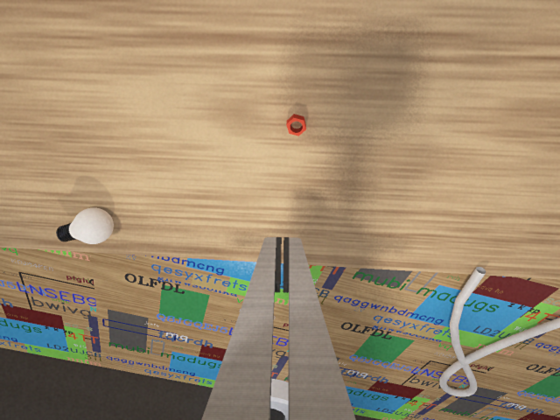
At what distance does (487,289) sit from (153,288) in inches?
10.70

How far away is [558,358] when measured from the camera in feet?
1.100

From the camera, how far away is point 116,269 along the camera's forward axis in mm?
294

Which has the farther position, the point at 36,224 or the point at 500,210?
the point at 36,224

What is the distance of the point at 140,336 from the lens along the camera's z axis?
0.362 m

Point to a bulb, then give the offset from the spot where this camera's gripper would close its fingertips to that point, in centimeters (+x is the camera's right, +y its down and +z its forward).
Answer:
[87, 227], offset (-12.4, -0.1, 9.6)

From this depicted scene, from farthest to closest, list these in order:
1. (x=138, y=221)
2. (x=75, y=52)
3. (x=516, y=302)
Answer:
(x=516, y=302) > (x=138, y=221) > (x=75, y=52)

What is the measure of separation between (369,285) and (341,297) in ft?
0.089

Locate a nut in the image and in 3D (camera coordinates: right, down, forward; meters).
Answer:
[296,119], at (0.009, -0.048, 0.188)

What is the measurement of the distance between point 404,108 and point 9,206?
268mm

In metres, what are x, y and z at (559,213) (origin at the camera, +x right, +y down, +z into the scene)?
(0.174, 0.002, 0.222)

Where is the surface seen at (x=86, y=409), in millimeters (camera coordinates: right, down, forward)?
(-273, 281, 503)

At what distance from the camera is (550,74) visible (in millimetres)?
170

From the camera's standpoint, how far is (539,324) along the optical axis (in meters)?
0.303

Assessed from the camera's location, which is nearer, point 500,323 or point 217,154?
point 217,154

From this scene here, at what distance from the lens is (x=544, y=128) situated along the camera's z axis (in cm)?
18.7

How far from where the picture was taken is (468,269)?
0.262 meters

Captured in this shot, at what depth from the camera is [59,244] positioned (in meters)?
0.274

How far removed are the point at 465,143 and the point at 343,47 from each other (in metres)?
0.087
